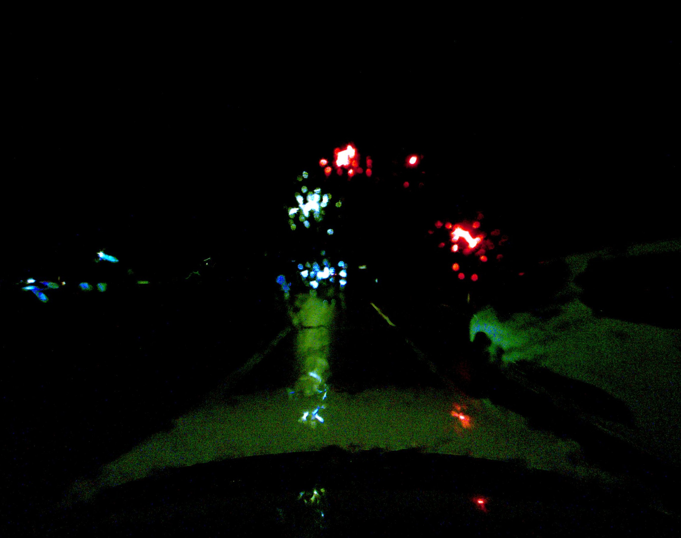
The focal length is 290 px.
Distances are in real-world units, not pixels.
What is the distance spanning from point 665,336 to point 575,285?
2.73ft

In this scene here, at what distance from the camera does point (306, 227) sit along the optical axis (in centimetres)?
3187

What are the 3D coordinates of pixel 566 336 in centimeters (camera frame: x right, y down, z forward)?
(204, 61, 260)

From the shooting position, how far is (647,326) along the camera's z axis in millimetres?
1958

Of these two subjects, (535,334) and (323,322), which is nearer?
(535,334)

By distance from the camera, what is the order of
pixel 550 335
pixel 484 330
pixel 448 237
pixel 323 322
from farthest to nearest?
pixel 448 237
pixel 323 322
pixel 484 330
pixel 550 335

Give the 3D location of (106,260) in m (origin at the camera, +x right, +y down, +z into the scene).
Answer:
(-31.16, -1.09, 38.31)

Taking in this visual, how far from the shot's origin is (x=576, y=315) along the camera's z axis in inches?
100

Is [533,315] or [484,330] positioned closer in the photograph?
[533,315]

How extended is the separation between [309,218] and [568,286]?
3002cm

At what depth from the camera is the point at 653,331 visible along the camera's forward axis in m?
1.92

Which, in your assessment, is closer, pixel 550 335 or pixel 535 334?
pixel 550 335

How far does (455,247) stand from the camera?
972 inches

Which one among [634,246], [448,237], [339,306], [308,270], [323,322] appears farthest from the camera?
[308,270]

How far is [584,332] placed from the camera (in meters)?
2.43

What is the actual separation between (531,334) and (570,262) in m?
0.84

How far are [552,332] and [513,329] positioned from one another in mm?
639

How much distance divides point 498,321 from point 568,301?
121cm

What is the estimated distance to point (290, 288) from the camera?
79.1 feet

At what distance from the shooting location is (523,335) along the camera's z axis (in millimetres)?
3221

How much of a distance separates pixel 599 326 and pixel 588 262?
2.03 ft

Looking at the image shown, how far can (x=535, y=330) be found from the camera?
3035mm

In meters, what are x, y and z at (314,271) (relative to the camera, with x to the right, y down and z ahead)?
(-3.04, 0.31, 32.08)
